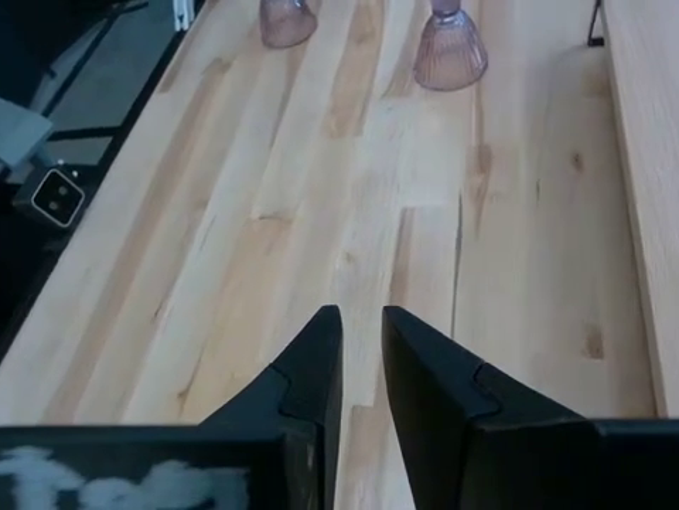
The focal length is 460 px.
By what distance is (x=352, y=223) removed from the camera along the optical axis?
14.30 inches

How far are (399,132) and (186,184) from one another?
0.20m

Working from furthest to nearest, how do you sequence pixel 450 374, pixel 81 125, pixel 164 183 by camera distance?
pixel 81 125 → pixel 164 183 → pixel 450 374

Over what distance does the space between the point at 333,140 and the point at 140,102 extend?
0.27 meters

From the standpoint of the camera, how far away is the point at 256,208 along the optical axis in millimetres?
397

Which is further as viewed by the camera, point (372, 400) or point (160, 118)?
point (160, 118)

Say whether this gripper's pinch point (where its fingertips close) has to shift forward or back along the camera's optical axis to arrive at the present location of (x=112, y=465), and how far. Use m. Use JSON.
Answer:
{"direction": "back", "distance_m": 0.076}

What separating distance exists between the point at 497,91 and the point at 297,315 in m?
0.26

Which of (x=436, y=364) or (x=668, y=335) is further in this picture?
(x=668, y=335)

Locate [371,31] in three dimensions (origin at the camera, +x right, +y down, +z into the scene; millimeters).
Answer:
(34, -240, 496)

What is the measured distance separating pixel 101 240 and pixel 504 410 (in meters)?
0.44

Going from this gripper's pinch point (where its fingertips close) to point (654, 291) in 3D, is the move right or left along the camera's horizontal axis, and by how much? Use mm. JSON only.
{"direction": "right", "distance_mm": 150}

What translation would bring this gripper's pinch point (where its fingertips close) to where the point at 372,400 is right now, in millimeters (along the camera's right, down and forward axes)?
(12, 70, 175)

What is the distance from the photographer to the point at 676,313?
22.3 cm

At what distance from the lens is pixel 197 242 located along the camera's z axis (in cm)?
39.2

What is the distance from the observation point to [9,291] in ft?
2.28

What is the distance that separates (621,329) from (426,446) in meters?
0.24

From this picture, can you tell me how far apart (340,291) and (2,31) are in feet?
8.43

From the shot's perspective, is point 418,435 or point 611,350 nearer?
point 418,435

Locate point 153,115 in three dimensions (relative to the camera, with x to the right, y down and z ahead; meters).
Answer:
(-0.210, -0.157, 0.514)

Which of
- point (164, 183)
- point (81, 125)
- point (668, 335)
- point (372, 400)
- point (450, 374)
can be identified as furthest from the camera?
point (81, 125)

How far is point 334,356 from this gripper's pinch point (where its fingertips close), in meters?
0.03

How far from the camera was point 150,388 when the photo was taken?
0.33m

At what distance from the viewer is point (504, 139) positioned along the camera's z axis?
370mm

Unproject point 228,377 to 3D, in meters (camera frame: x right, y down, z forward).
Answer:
(-0.077, 0.085, 0.318)

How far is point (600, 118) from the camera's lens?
35.9 cm

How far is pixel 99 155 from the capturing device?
0.50 metres
